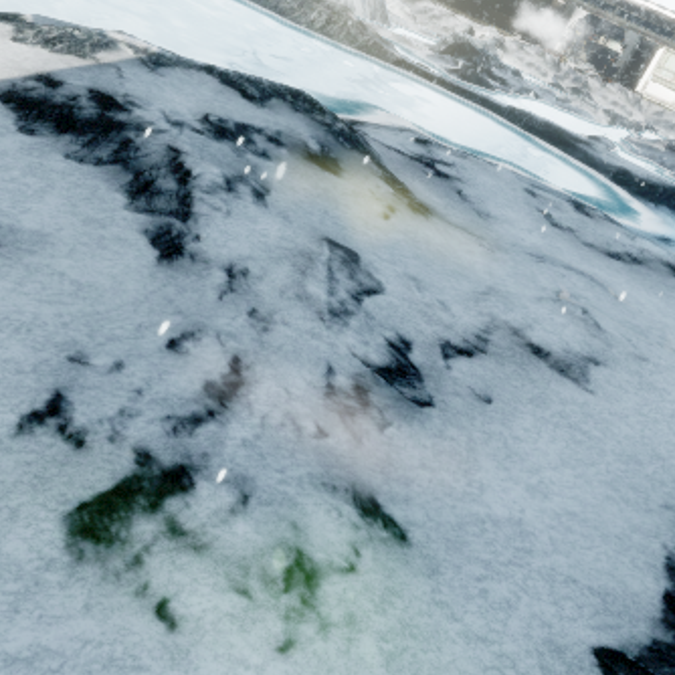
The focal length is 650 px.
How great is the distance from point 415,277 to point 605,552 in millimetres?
3020

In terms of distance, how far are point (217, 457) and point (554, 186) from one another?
39.4 ft

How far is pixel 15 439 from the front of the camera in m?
3.34

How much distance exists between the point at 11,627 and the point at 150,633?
52cm

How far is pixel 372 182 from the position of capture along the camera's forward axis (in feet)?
25.8

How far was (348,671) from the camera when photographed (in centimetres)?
288

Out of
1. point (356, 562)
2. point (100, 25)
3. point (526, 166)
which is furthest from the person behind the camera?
point (526, 166)

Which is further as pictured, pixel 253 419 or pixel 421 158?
pixel 421 158

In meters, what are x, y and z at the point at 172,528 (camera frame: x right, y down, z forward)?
(-0.76, 0.88, 3.12)

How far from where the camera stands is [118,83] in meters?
6.79

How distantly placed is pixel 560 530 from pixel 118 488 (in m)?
2.79

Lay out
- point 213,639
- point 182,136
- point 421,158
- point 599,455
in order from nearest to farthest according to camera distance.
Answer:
point 213,639
point 599,455
point 182,136
point 421,158

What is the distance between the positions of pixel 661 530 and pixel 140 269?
13.8 ft

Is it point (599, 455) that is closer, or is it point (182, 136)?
point (599, 455)

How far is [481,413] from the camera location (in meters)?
5.01

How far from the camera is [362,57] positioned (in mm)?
18343

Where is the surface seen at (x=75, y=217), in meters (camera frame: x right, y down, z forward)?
(-2.01, -0.95, 5.03)

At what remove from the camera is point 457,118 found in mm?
17113

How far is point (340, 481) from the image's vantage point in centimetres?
375

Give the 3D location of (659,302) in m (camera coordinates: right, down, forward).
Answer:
(4.63, -0.53, 9.07)

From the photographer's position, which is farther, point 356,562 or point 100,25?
point 100,25

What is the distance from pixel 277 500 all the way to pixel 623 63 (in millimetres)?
40118

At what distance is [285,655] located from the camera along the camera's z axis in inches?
111
